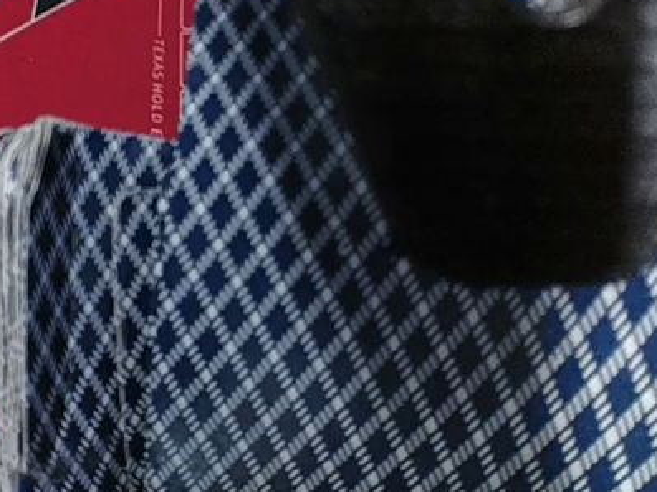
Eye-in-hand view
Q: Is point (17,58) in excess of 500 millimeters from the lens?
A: Nope.
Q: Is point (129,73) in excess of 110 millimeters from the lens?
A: Yep.
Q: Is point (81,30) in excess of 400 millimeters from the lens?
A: Nope.
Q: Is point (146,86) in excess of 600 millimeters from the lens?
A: Nope.
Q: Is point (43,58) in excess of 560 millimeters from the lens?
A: Nope.
